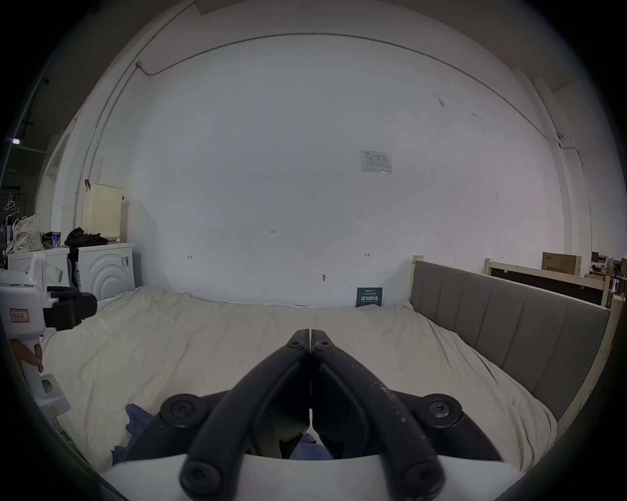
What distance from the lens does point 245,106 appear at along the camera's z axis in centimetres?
110.6

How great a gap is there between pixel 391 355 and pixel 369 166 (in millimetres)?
1121

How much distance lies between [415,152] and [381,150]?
11.05 inches

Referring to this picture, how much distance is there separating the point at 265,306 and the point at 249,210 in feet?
2.072

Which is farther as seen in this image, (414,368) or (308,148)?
(308,148)

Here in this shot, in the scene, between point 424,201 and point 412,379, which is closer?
point 412,379

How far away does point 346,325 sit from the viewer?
849mm

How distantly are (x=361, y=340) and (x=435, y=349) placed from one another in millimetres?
306

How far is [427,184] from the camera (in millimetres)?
1148

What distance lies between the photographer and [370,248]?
117.8 centimetres

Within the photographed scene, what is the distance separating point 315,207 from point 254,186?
17.23 inches

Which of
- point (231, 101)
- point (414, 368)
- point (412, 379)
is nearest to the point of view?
point (412, 379)

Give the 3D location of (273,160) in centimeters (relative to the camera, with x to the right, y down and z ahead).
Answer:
(-27.5, -61.5, 114.4)

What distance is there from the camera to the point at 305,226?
117.1 centimetres

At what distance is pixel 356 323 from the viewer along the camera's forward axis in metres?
0.867

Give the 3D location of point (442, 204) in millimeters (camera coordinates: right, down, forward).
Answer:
(977, -356, 1155)

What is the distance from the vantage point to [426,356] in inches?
20.30

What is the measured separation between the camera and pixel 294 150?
1.139 metres

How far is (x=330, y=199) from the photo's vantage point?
1161mm

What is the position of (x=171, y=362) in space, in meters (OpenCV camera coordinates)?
(-0.466, 0.365, 0.416)

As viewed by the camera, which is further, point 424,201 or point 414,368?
point 424,201

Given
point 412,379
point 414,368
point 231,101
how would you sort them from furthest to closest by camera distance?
point 231,101
point 414,368
point 412,379

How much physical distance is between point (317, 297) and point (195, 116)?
1.804 m
